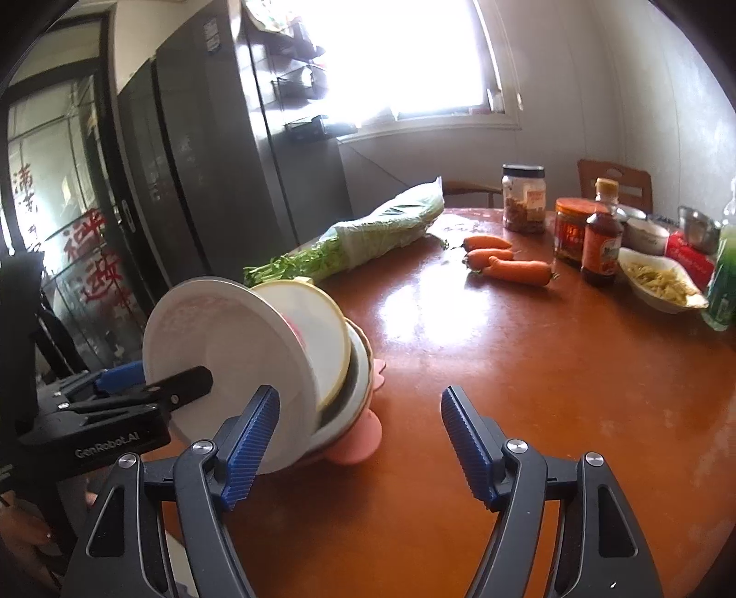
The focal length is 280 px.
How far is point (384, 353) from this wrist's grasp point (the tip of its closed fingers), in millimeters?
166

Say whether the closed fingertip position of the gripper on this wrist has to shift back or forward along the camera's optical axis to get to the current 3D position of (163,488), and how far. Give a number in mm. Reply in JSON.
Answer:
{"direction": "back", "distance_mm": 73}

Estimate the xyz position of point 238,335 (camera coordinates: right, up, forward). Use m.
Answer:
(-0.072, -0.012, 0.153)

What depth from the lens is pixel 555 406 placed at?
0.19m

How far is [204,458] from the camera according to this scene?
0.07m

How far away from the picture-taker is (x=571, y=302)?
0.976ft

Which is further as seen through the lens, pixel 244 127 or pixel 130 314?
pixel 130 314

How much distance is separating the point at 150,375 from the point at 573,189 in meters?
1.62

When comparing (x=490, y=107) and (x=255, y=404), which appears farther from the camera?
(x=490, y=107)

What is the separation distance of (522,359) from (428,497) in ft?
0.53

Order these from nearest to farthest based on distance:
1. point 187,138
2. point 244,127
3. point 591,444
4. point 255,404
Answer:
point 255,404 → point 591,444 → point 244,127 → point 187,138

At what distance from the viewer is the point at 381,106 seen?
1.16 meters

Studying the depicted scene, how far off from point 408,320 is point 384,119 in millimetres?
1306

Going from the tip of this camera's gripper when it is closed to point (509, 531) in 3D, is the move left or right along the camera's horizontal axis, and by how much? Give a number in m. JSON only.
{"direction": "right", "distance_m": 0.031}

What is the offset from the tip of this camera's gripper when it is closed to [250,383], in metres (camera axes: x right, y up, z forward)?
(-0.068, -0.004, 0.026)

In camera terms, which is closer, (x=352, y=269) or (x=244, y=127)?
(x=352, y=269)

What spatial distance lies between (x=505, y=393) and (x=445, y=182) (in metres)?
1.29

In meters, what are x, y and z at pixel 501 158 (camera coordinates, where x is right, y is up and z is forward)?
(0.661, 0.752, 1.097)

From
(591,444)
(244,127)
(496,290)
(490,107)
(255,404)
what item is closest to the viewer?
(255,404)

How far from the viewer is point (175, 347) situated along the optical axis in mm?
143

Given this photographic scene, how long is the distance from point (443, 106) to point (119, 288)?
1945 mm

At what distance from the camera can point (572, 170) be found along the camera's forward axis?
3.208 feet

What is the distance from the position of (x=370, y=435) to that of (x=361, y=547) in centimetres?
8.2

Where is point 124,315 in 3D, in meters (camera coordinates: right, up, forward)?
(-1.331, -0.004, 1.168)

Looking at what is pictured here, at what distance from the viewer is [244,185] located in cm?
85.2

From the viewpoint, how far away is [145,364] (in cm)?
13.3

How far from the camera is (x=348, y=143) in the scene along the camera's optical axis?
4.168 feet
